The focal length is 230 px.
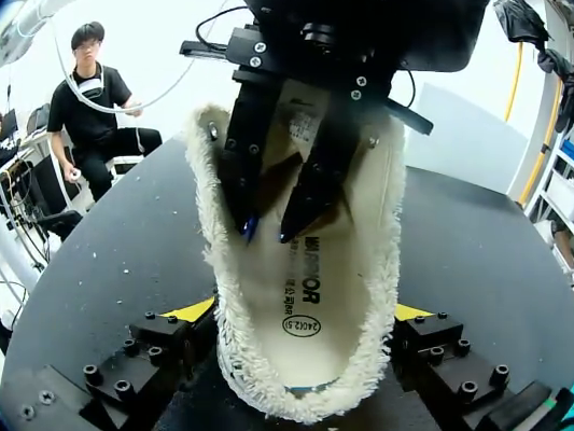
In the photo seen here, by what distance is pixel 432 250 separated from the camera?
0.172 m

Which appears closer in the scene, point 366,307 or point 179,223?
point 366,307

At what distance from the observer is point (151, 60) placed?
114.8 cm

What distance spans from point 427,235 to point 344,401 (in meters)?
0.181

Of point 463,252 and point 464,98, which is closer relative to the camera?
point 463,252

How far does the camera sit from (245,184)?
122 mm

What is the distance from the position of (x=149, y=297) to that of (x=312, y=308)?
102 millimetres

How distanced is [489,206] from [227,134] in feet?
1.267

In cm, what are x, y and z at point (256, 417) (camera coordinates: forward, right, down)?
(7.3, -1.6, 9.3)

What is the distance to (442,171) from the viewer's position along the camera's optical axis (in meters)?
0.317

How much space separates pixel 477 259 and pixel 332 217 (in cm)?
16.7

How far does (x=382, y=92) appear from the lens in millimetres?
91

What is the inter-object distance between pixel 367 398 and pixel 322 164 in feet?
0.409

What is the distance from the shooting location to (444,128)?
0.271 m

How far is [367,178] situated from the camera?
0.358 feet

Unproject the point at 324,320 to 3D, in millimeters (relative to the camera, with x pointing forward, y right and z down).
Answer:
(94, 17, 47)

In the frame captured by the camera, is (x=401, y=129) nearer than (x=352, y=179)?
Yes

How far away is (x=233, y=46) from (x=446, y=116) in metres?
0.326

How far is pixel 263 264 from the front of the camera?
0.124m

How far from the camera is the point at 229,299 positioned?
77mm

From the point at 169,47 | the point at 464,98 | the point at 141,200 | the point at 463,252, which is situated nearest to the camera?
the point at 463,252

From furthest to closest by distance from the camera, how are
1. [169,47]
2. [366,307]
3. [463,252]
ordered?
1. [169,47]
2. [463,252]
3. [366,307]

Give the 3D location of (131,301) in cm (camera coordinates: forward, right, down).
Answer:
(11.4, -10.1, 5.3)
